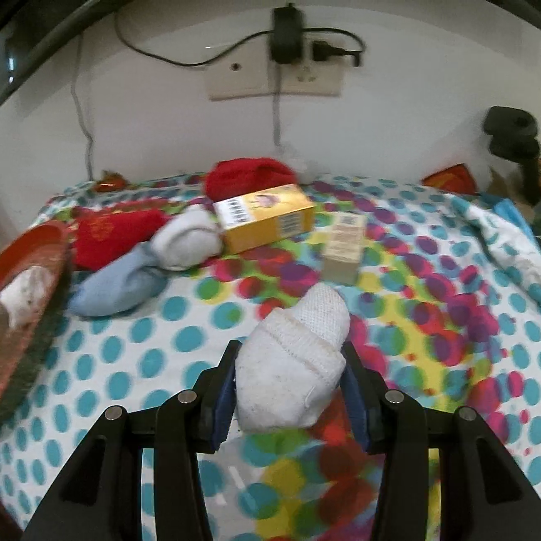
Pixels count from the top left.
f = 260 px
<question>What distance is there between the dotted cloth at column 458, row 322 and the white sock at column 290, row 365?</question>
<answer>I'd say 15.6 cm.</answer>
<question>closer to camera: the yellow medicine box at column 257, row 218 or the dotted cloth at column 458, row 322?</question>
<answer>That would be the dotted cloth.</answer>
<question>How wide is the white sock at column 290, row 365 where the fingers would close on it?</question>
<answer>Somewhere near 4.2 cm.</answer>
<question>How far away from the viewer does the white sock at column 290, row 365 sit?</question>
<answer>The depth is 9.3 cm.</answer>
